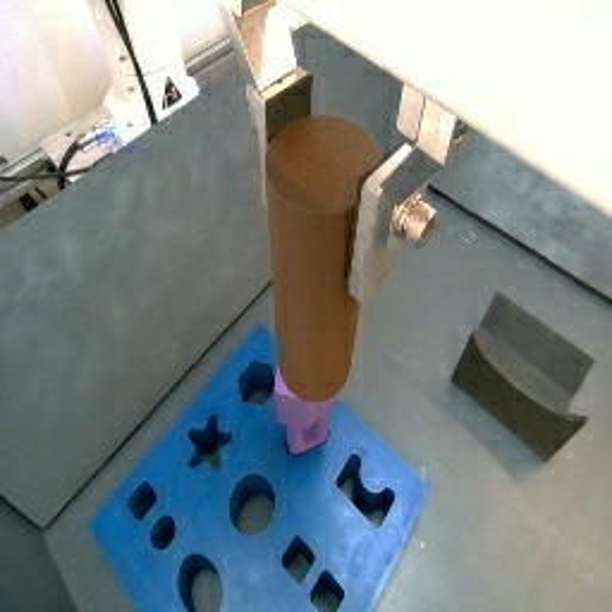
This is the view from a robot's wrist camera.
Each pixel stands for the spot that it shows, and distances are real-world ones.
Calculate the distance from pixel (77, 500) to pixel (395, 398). 0.369 m.
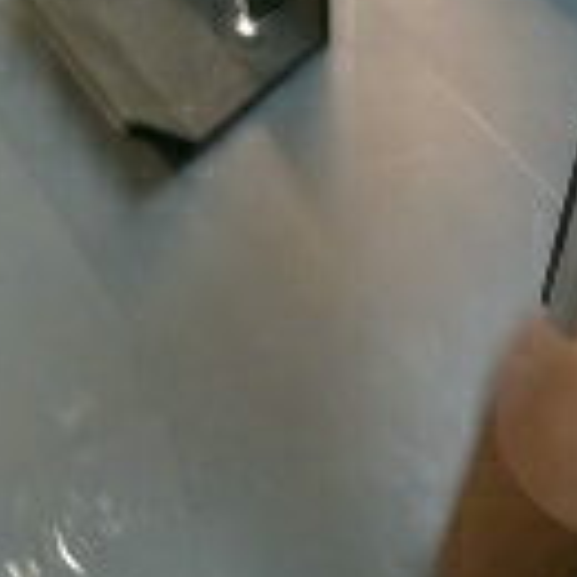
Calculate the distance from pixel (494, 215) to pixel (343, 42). 0.098 m.
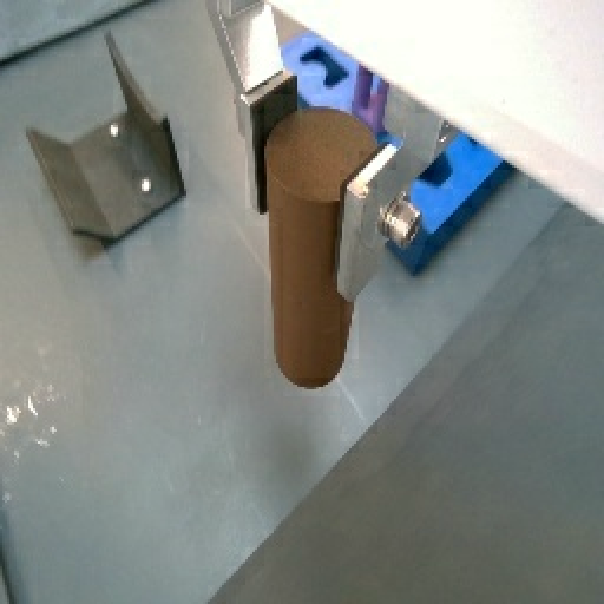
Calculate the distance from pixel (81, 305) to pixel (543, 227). 0.455 m.
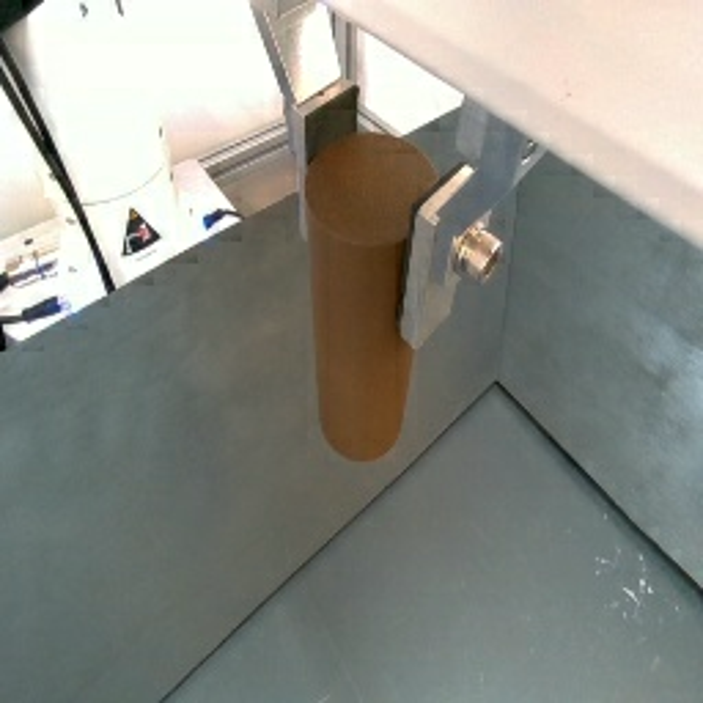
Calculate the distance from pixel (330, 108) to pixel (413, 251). 0.045 m.
